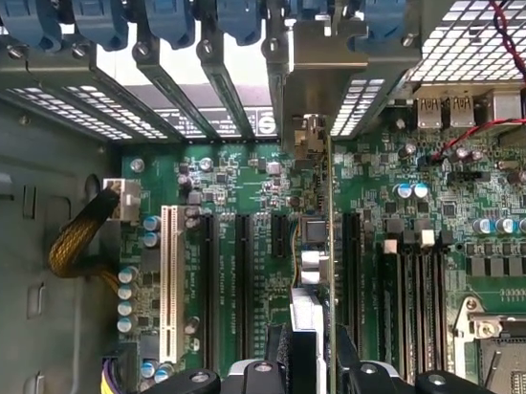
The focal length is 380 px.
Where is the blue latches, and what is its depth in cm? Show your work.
Location: (163, 0)
Opposite edges: (147, 10), (189, 3)
Size in the image = √((189 - 147)² + (10 - 3)²) = 43 px
Actual size ≈ 1.2 cm
Depth = focal length × actual size / size in the image = 380 × 1.2 / 43 = 10.6 cm
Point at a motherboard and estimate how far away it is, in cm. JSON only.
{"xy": [430, 182], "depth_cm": 22.0}
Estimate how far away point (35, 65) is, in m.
0.117
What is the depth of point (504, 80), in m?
0.186
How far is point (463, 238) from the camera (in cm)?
21.6
